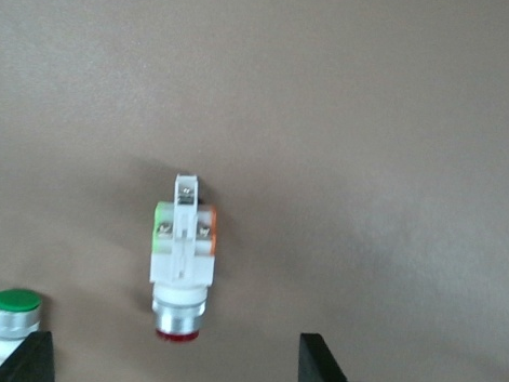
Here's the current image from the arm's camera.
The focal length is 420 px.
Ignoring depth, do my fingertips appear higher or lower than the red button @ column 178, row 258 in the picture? lower
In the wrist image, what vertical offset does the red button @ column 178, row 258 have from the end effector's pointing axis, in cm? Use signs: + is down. -3.0
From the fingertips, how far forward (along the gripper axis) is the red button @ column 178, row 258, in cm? 4.0
